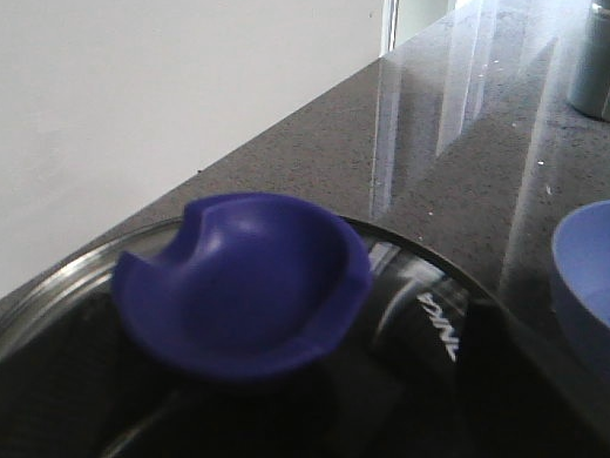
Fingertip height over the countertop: 20 centimeters
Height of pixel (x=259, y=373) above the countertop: 19 centimeters
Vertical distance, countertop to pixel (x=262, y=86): 5 centimeters
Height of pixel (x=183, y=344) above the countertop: 19 centimeters
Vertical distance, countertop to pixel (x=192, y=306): 19 centimeters
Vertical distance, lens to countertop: 29 centimeters
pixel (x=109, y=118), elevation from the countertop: 9 centimeters
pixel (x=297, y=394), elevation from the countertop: 15 centimeters
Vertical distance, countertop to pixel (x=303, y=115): 0 centimeters
